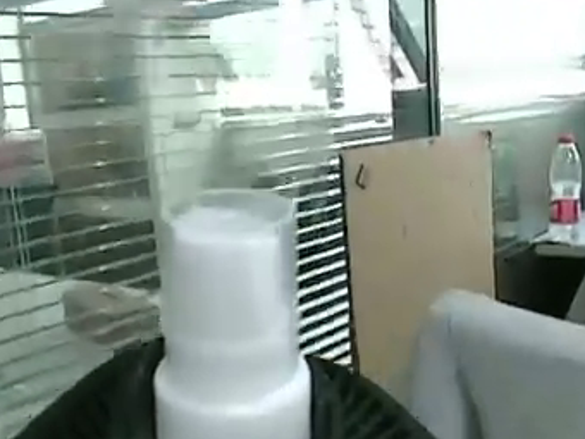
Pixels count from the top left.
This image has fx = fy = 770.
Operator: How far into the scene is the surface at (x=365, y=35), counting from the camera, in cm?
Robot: 111.4 cm
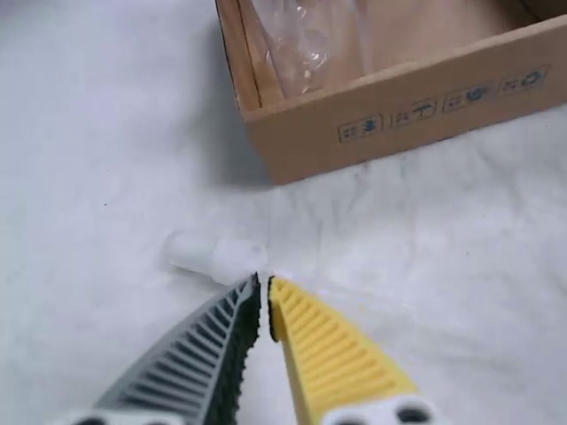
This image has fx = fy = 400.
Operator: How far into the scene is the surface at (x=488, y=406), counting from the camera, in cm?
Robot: 14.2 cm
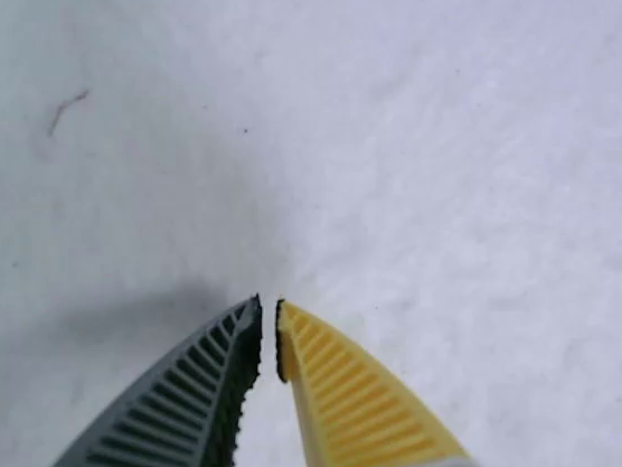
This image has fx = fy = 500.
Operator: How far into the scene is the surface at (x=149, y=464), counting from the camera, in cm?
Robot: 7.7 cm
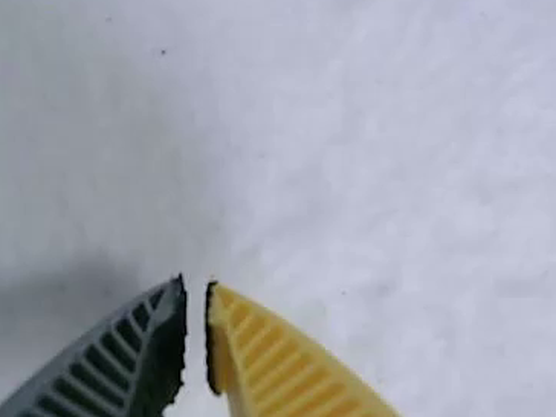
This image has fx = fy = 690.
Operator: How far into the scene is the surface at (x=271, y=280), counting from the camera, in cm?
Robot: 14.4 cm
